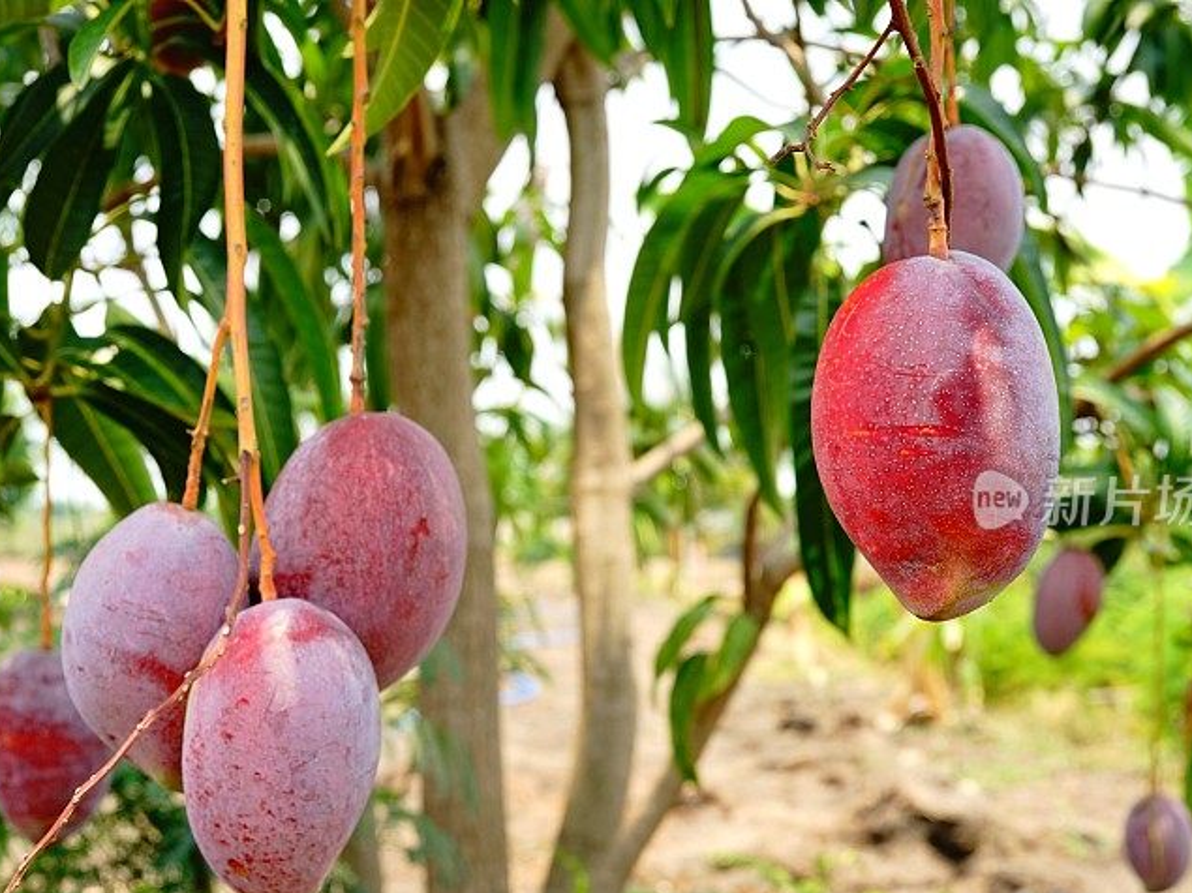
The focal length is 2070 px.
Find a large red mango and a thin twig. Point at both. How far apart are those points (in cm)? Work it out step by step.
Large red mango: pixel (939, 428), depth ~ 74.3 cm
Thin twig: pixel (121, 749), depth ~ 75.8 cm
Gap across the image ~ 31.9 cm
Depth gap = 75.8 - 74.3 = 1.5 cm
Total distance = sqrt(gap across the image**2 + depth gap**2) = sqrt(31.9**2 + 1.5**2) = 31.9 cm
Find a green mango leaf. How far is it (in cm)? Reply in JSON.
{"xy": [763, 334], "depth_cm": 121.6}
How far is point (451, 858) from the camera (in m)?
1.773
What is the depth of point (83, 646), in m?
0.827
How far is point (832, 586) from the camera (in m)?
1.149
